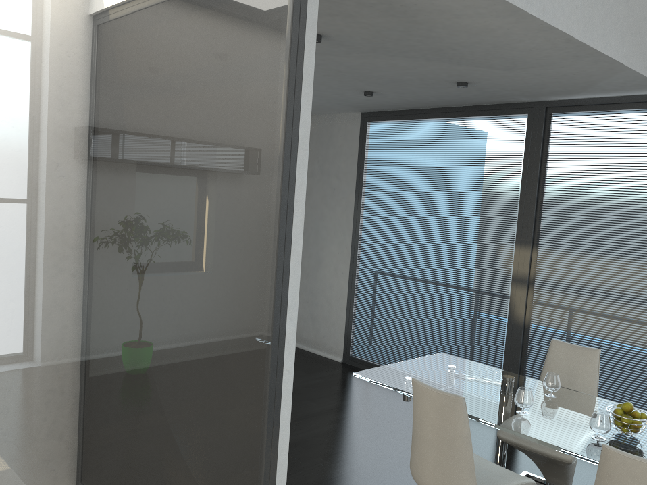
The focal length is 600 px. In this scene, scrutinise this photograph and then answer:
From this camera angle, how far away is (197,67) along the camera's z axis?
1.76m

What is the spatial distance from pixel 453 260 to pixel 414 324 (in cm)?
78

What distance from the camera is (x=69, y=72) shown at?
59.4 inches

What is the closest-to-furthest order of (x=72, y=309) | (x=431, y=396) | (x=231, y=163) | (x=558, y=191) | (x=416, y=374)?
(x=72, y=309) → (x=231, y=163) → (x=431, y=396) → (x=416, y=374) → (x=558, y=191)

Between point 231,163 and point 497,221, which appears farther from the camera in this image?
point 497,221

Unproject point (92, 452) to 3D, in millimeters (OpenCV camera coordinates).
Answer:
(-639, 583, 1659)

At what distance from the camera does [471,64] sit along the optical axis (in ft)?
12.4

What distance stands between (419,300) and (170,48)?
448 cm

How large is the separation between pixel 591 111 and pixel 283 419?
12.2 feet

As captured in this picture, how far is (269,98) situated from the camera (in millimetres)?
1949

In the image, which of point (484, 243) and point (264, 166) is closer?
point (264, 166)

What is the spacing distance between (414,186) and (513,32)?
2.84 metres

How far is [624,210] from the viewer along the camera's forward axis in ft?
14.6

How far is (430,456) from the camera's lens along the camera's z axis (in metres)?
2.87

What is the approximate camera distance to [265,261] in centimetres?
201

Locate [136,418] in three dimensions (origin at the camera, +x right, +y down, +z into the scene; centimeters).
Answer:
(-54, 51, 174)

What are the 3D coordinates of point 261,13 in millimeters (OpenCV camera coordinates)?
(-196, -719, 1889)

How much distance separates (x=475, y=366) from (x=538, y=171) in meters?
1.83

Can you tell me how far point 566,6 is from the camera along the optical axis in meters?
2.94

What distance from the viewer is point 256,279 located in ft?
6.54

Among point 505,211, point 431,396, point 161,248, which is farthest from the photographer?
point 505,211

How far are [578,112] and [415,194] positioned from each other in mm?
1685
